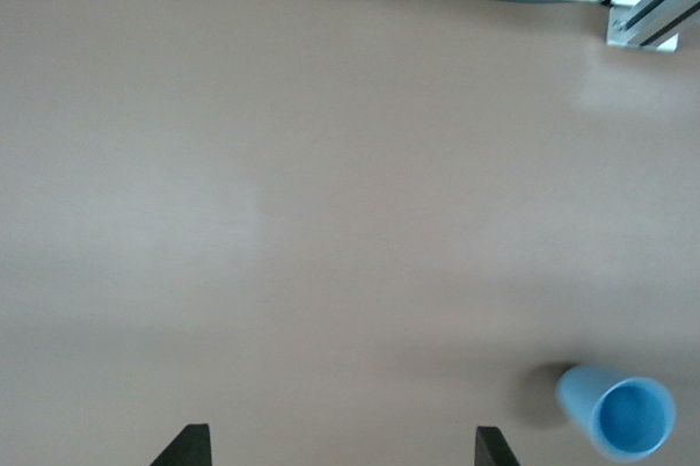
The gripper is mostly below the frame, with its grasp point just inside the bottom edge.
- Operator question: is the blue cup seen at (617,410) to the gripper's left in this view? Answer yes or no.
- No
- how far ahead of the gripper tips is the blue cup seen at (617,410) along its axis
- 31.9 cm
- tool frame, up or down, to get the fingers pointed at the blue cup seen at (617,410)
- Down
